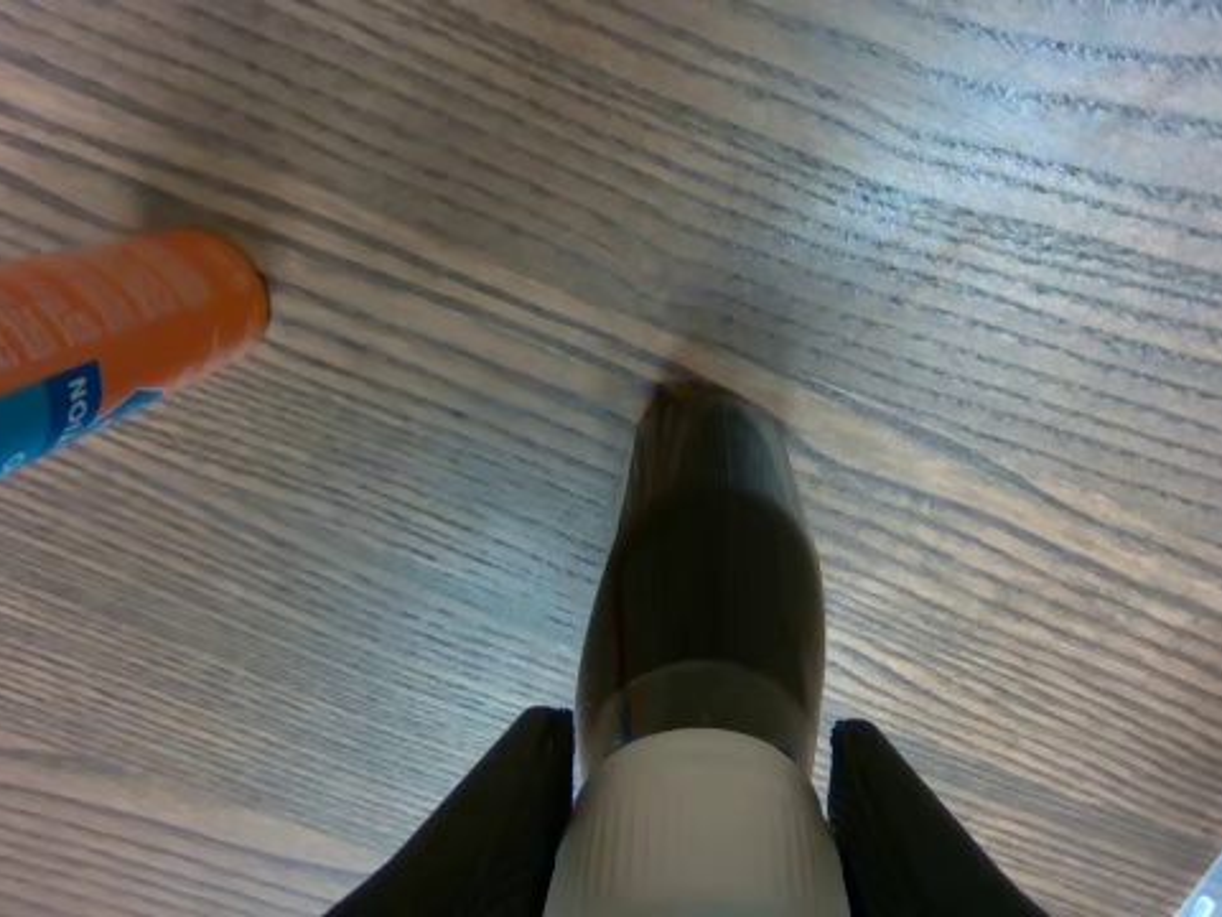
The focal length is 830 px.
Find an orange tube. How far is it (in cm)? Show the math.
Location: (34, 345)
Opposite edges: (4, 266), (83, 434)
Size in pixels = sqrt((83 - 4)^2 + (434 - 266)^2) = 186 px
True size: about 2.5 cm
Depth = focal length * true size / size in pixels = 830 * 2.5 / 186 = 11.2 cm
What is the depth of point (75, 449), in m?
0.177
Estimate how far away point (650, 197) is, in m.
0.154
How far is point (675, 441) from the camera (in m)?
0.151
